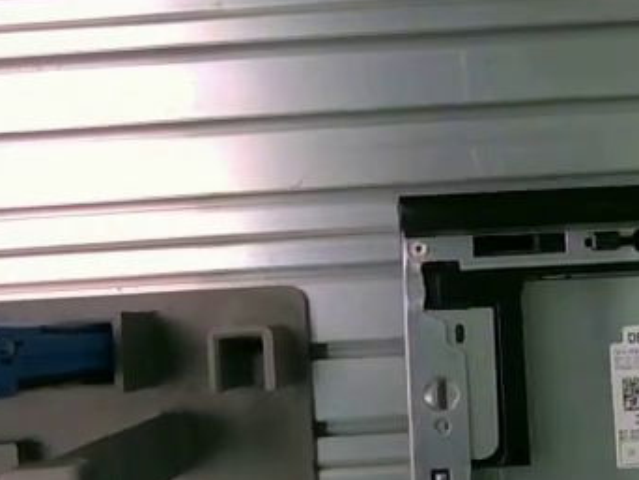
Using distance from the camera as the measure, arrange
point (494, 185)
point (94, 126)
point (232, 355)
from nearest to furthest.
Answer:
point (232, 355)
point (494, 185)
point (94, 126)

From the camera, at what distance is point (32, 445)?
0.384 metres

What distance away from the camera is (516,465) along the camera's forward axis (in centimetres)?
21.0

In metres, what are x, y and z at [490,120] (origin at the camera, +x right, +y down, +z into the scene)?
(0.089, -0.062, 0.380)

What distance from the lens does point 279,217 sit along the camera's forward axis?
1.277 ft

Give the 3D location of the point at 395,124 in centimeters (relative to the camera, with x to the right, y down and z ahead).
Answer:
(4.0, -6.0, 38.6)

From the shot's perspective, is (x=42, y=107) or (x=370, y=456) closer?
(x=370, y=456)

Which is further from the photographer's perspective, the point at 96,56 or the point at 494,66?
the point at 96,56

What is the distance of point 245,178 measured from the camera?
393 mm

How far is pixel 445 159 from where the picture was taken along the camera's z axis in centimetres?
38.1

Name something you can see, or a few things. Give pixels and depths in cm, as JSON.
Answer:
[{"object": "disk", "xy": [6, 361], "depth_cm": 26.2}]

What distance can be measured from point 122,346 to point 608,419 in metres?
0.223

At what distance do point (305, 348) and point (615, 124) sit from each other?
0.648 feet

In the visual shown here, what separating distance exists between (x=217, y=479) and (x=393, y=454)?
0.294 ft

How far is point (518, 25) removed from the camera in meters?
0.383

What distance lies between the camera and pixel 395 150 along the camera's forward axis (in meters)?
0.385

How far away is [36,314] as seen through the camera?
39.3 cm

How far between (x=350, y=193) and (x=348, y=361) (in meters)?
0.087
